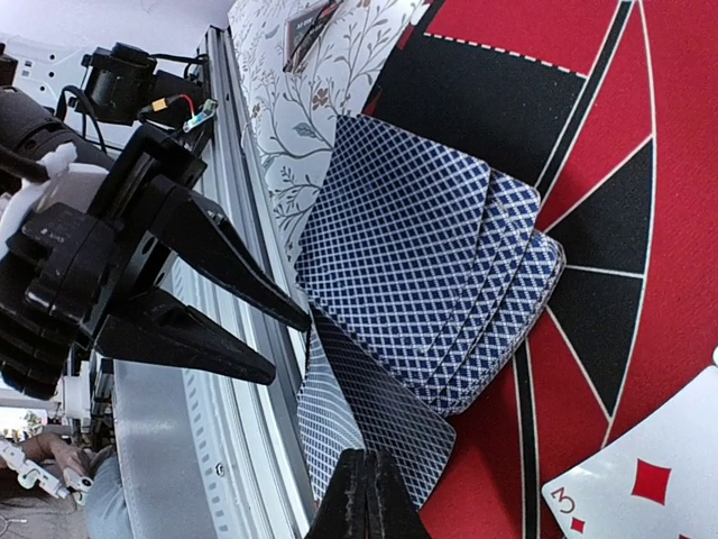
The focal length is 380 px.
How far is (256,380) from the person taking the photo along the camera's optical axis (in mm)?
160

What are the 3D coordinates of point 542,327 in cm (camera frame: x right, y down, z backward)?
(5.4, 1.8, -10.5)

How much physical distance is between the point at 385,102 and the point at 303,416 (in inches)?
5.70

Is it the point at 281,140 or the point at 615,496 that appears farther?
the point at 281,140

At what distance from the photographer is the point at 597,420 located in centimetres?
8.7

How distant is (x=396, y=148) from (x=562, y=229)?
5.9 cm

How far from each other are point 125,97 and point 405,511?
1.433 ft

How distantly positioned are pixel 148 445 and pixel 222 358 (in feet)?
1.11

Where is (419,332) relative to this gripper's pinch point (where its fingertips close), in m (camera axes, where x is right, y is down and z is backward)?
(0.016, -0.032, -0.022)

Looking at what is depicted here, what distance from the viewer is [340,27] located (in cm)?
21.8

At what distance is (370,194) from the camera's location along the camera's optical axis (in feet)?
0.44

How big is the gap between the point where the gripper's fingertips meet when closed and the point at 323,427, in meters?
0.05

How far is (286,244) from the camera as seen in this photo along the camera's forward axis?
0.703 feet

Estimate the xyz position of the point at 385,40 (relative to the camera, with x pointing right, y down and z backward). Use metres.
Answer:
(0.013, -0.122, -0.182)

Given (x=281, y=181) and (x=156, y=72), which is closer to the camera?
(x=281, y=181)

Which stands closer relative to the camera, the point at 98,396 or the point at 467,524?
the point at 467,524

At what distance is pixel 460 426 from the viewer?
4.63 inches

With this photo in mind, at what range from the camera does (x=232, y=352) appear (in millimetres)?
159

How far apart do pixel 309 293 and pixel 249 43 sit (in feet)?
1.04

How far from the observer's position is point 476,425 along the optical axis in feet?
0.37

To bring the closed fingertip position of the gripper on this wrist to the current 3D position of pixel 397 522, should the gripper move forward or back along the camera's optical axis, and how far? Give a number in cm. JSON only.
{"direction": "back", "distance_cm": 3.4}

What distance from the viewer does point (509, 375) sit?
0.359ft

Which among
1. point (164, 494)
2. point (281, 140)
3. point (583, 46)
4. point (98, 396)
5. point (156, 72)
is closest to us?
point (583, 46)

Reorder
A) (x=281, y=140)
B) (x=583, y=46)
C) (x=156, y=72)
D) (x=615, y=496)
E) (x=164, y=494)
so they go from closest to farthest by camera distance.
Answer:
(x=615, y=496)
(x=583, y=46)
(x=281, y=140)
(x=164, y=494)
(x=156, y=72)

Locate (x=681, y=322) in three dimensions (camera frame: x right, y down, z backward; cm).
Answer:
(8.4, 1.5, -7.5)

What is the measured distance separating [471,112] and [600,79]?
0.169ft

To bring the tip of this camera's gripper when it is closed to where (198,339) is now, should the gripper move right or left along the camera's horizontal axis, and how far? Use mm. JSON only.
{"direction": "left", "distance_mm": 71}
